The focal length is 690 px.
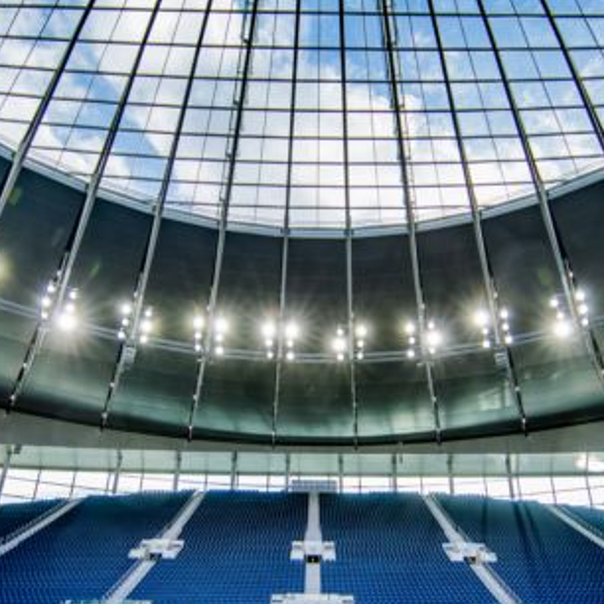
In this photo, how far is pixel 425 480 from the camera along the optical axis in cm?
4088

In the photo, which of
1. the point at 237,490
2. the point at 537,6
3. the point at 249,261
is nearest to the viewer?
the point at 537,6

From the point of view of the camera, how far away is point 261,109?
28.8m

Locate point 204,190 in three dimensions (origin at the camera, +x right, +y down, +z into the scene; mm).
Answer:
(-4154, -4612, 30438)

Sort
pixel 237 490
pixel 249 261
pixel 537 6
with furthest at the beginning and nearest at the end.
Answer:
pixel 237 490, pixel 249 261, pixel 537 6

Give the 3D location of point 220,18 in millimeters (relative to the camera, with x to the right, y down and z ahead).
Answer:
(-3024, -10382, 27244)

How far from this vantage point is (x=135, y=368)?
3355 centimetres

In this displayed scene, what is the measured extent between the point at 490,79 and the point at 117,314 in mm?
18500

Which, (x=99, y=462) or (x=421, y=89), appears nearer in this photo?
(x=421, y=89)

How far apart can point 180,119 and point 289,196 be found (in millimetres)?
5585

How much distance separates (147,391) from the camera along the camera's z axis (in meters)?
34.8

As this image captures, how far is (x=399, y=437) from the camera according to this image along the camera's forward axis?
125 feet

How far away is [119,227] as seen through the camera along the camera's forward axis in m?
30.4

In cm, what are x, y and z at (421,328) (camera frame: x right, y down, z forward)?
(565, 138, 3261)

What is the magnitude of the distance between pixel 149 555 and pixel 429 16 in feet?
84.2

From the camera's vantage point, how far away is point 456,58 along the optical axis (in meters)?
27.3

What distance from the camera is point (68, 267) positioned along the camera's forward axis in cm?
3003

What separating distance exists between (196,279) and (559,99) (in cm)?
1681

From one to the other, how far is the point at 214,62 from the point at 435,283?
43.3ft

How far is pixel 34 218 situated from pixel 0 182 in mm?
1775

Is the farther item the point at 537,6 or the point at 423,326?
the point at 423,326

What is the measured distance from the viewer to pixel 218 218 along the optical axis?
31.7 m

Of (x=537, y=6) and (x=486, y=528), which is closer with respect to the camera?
(x=537, y=6)
